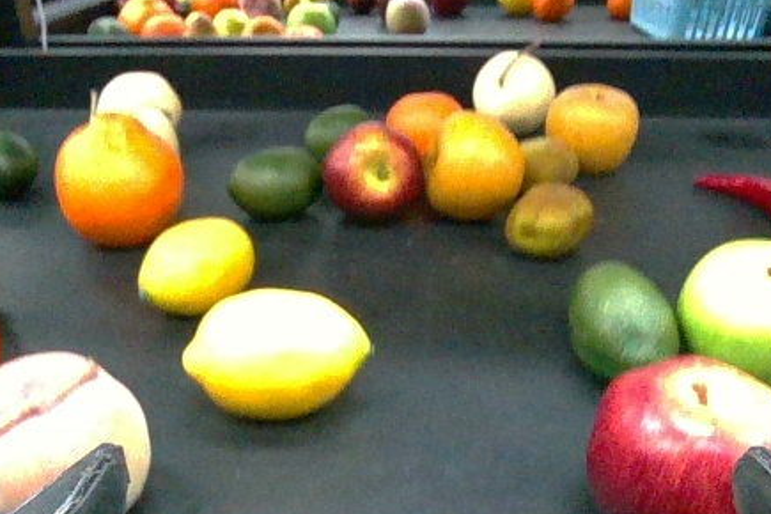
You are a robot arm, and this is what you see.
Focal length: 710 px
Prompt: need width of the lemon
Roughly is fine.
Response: Somewhere near 3 inches.

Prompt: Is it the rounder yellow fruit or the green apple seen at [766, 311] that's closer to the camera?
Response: The green apple is closer.

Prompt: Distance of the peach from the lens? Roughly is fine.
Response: 11 inches, roughly.

